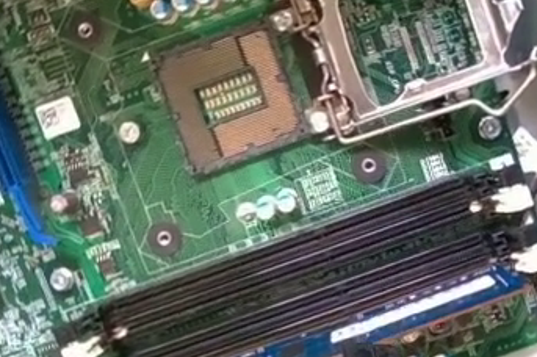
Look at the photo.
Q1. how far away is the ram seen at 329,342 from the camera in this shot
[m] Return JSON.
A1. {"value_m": 0.195}

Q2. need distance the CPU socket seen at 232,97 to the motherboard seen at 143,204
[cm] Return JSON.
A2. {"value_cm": 4.8}

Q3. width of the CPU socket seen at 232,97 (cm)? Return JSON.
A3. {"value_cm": 3.9}

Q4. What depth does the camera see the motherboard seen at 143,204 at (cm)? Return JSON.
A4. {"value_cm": 21.2}

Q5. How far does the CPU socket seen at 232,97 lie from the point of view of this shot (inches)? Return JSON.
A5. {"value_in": 8.2}

